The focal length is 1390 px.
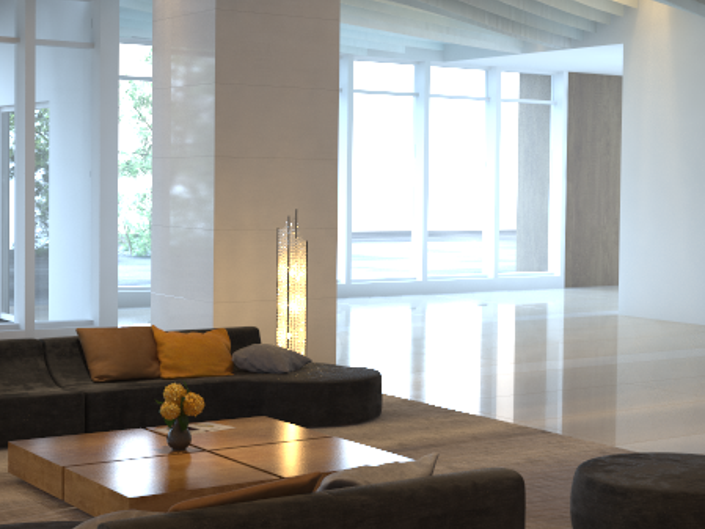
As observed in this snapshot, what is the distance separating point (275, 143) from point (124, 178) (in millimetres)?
6705

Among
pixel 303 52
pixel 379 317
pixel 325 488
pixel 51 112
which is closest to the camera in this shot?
pixel 325 488

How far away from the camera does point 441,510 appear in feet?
16.6

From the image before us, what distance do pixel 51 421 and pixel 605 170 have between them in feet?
51.0

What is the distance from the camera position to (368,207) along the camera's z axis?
2062 centimetres

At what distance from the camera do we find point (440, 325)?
16.3 m

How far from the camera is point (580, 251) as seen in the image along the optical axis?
74.4 ft

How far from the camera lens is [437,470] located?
8.08 metres

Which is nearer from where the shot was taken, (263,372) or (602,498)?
(602,498)

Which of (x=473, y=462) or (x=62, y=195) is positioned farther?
(x=62, y=195)

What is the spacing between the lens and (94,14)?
14.0 m

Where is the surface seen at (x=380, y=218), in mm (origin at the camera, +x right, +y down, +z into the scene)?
(427, -681, 20750)

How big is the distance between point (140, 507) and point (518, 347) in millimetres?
8236

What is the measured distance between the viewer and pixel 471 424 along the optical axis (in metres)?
9.59

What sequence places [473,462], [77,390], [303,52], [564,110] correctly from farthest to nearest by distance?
[564,110] → [303,52] → [77,390] → [473,462]

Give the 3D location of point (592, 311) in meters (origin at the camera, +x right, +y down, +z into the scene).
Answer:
(3.18, 0.62, 18.32)

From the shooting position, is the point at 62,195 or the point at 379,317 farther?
the point at 379,317

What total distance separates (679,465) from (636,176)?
37.7ft

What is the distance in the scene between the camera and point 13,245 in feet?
45.1

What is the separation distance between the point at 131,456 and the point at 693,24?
37.5 ft

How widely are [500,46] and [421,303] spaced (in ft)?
12.2

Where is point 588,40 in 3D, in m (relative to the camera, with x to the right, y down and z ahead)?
(3.12, -2.98, 18.28)

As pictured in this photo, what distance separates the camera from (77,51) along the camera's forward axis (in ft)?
45.9
